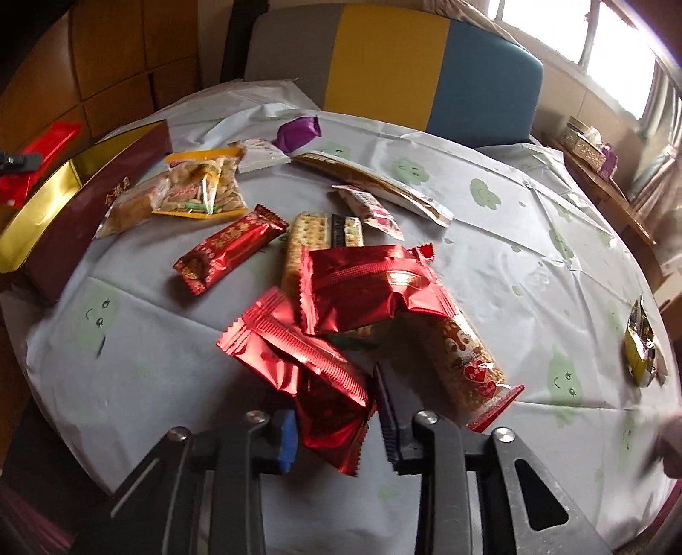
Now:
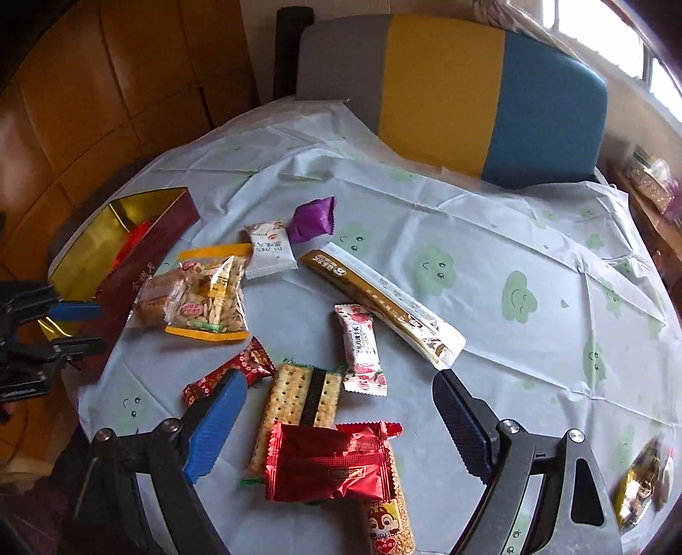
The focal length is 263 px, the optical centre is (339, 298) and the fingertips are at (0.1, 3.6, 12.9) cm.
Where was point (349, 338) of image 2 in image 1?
[357, 198]
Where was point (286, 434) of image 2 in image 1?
[319, 259]
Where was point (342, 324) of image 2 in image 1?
[345, 194]
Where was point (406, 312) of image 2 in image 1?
[399, 188]
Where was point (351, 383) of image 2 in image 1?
[373, 223]
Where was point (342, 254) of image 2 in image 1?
[329, 155]
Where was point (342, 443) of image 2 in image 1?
[388, 253]
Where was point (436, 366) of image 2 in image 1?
[439, 223]
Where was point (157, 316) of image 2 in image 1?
[137, 211]
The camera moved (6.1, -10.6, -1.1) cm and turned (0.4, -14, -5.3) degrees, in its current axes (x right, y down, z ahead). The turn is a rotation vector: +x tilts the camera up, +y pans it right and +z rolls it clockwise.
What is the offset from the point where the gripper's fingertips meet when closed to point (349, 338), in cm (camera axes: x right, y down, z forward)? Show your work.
In image 1: (357, 198)
Lens distortion: small
With the camera's turn undone = (357, 198) rotated by (-0.4, 14, 5.3) degrees = (434, 200)
Parallax in y = 200 - 338 = -138 px
Pixels from centre = 200 - 298 = -98 px
Depth = (focal length × move down - pixels from centre × move ahead) / parallax = (263 × (-10.6) - (-98) × (-1.1)) / (-138) = (-2787.8 - 107.8) / (-138) = -2895.6 / (-138) = 21.0 cm
Right of the camera = (x - centre x) × depth / focal length = (349 - 339) × 21.0 / 263 = 0.8 cm
Down from the camera = (y - centre y) × depth / focal length = (338 - 298) × 21.0 / 263 = 3.2 cm
Offset = (right, down, depth) - fingertips = (0.8, 3.2, 21.0) - (0.1, 3.6, 12.9) = (0.7, -0.4, 8.1) cm
Between the fingers? no
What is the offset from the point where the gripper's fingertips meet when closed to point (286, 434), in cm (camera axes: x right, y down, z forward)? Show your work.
In image 1: (319, 259)
Lens distortion: too large to triangulate
Estimated depth ≈ 15.1 cm
Right of the camera ≈ -3.4 cm
Down from the camera ≈ 8.8 cm
Offset = (right, down, depth) - fingertips = (-3.4, 8.8, 15.1) - (0.1, 3.6, 12.9) = (-3.5, 5.2, 2.2) cm
Between the fingers? no
